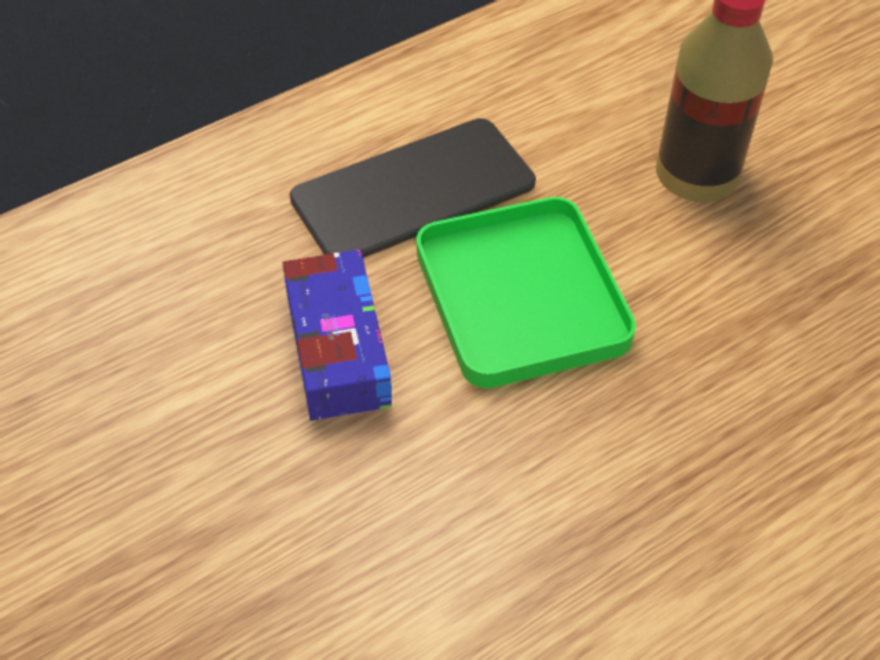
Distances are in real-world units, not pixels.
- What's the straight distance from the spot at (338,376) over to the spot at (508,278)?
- 145 mm
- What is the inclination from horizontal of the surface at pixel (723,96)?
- 90°
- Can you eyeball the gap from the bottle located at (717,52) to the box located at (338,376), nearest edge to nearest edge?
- 220 mm
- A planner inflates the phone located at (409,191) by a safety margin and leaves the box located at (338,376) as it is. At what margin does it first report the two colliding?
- 14 mm
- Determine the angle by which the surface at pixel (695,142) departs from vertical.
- 0°
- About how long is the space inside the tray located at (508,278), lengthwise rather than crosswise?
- 121 mm
